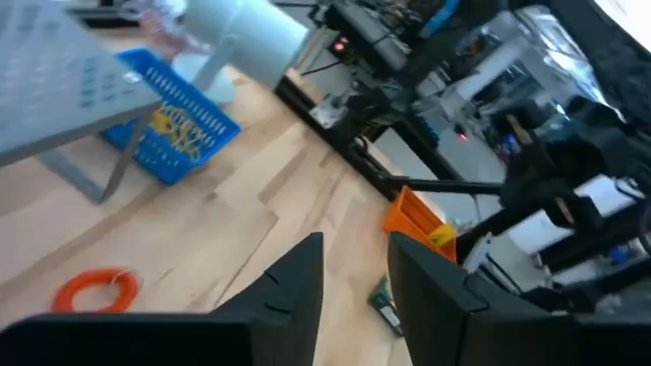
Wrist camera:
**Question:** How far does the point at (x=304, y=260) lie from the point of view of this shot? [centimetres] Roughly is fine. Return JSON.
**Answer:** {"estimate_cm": 8}

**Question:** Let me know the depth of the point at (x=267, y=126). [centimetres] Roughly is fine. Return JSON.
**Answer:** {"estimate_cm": 58}

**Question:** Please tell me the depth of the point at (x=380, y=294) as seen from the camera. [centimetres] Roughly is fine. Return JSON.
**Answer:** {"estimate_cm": 47}

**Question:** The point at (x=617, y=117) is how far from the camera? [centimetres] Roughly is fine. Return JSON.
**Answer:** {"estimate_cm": 42}

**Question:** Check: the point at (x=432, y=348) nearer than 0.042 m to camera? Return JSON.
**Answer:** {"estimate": false}

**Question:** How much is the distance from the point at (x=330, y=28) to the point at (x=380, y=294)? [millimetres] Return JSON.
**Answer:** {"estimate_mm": 892}

